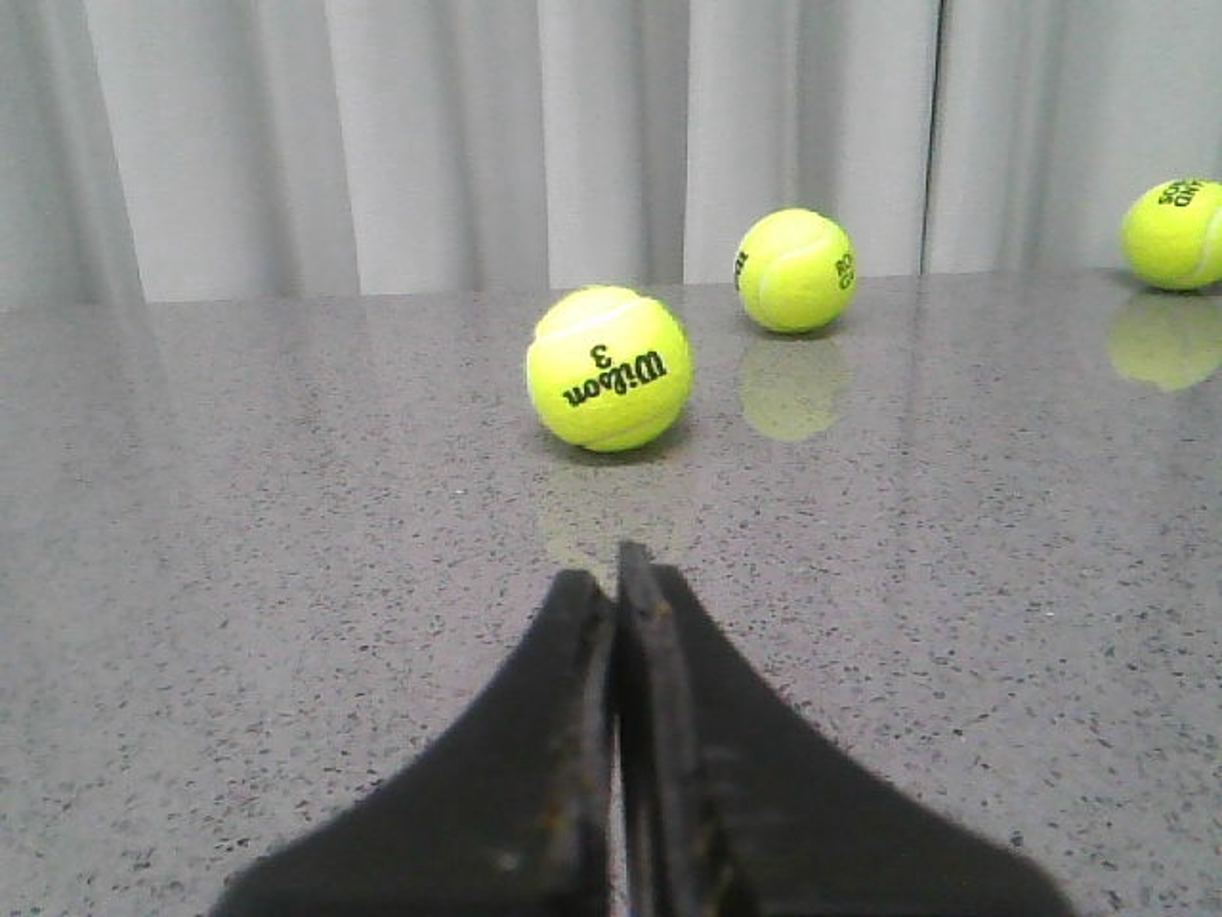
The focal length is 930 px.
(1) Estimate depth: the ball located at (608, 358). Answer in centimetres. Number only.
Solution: 36.8
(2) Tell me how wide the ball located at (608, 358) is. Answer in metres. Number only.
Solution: 0.068
